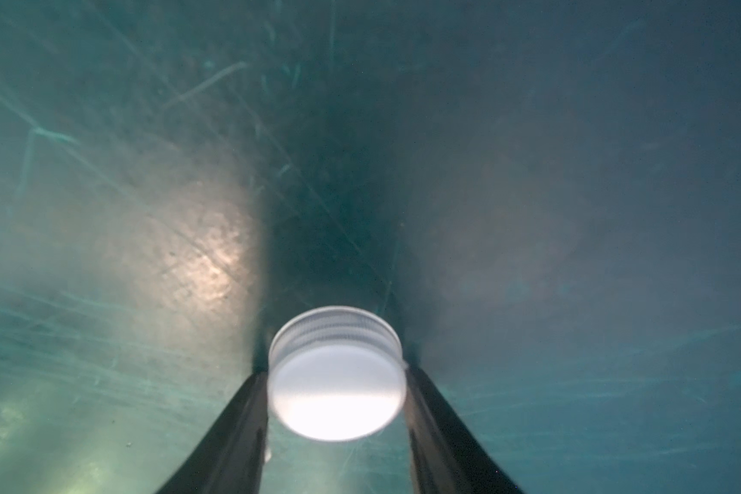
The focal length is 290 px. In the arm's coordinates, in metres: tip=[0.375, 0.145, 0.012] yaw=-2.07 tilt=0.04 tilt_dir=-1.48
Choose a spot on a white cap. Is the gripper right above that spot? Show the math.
White cap: pixel (336, 362)
Spot straight below the gripper: (345, 394)
Gap right in the image ≈ -0.004 m
Gap up in the image ≈ 0.025 m
Image right, in the arm's axes = (cos(yaw), sin(yaw)) = (cos(-2.07), sin(-2.07)) = (-0.479, -0.878)
Image up, in the arm's axes = (-sin(yaw), cos(yaw)) = (0.878, -0.479)
Move = gap right · image right + gap up · image up = -0.004 · (-0.479, -0.878) + 0.025 · (0.878, -0.479) = (0.024, -0.008) m
Target = tip + move = (0.375, 0.145) + (0.024, -0.008) = (0.399, 0.137) m
Distance to move = √(0.024² + (-0.008)²) = 0.025 m
Lined up (within 0.02 m)? 0.025 ≥ 0.02, so no
